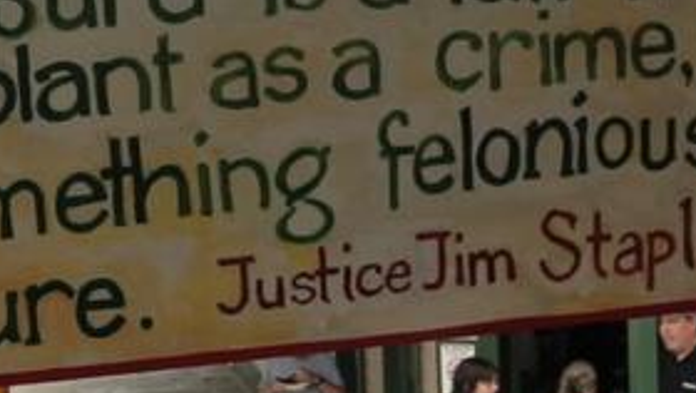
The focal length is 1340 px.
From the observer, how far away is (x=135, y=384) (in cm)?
1352

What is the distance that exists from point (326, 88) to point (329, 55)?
0.05 m

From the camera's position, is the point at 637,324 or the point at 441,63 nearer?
the point at 441,63

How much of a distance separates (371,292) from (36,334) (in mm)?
560

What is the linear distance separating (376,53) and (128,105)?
1.41 feet

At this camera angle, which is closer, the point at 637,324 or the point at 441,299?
the point at 441,299

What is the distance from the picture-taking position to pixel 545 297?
2378 millimetres

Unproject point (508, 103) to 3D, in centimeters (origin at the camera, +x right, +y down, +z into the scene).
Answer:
(28, -16, 233)

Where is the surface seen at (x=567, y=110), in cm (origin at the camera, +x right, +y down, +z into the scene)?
(38, -15, 236)

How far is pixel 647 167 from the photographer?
2403mm

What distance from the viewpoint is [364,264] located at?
7.50 feet

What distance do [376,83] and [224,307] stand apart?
1.49 feet

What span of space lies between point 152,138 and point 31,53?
9.3 inches

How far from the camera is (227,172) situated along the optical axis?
222 centimetres

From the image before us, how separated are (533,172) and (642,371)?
272cm

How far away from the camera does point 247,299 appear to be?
2.24m

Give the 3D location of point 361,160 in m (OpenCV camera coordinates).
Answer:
(0.02, -0.06, 2.28)

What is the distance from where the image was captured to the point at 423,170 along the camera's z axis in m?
2.30

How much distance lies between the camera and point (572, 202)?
2.38 metres

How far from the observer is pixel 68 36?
2.13 m

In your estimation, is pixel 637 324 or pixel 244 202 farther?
pixel 637 324
